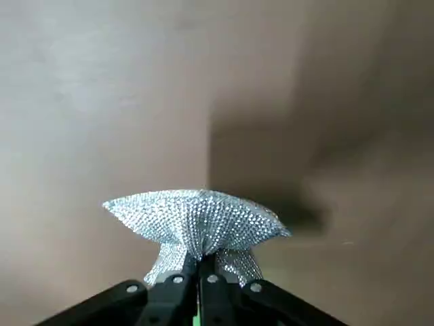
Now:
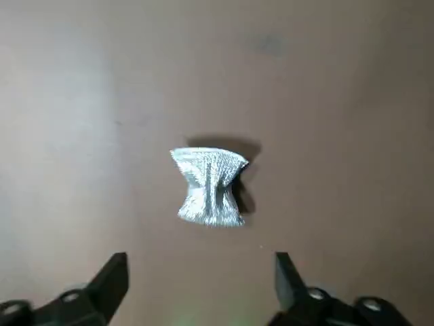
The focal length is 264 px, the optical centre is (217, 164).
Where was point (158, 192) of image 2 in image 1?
[153, 142]
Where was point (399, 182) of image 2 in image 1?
out of view
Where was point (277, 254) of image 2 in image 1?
on the gripper
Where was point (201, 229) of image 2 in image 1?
hidden
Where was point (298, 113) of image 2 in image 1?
out of view
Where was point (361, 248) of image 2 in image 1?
out of view
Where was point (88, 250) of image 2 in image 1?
[57, 235]
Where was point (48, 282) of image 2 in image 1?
[17, 270]
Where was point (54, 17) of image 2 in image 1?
out of view
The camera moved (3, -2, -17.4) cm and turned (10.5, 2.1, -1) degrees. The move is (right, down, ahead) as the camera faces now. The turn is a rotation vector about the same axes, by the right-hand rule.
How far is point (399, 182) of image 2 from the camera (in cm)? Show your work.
Match in image 1: out of view, so can't triangulate
Depth by eye ≈ 29.0 cm
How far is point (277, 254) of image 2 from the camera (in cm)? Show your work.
Match in image 1: it moves with the camera, so can't triangulate
Depth by eye ≈ 13.4 cm
